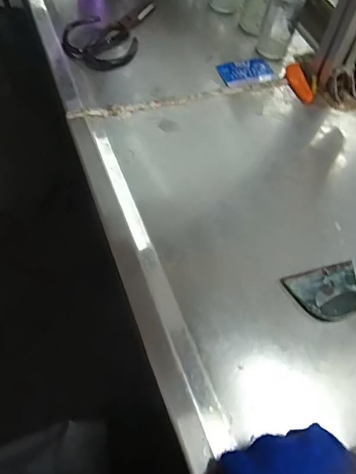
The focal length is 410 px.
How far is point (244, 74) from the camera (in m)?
0.624
